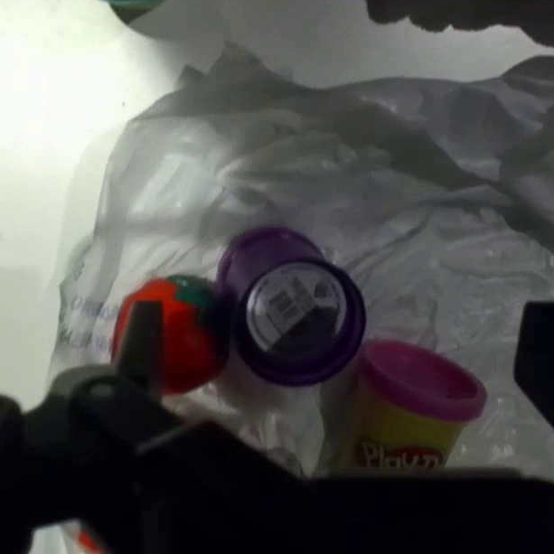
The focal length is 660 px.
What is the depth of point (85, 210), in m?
0.281
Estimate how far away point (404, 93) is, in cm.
22.6
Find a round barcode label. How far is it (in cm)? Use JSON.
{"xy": [298, 293], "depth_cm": 23.3}
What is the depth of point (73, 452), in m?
0.111
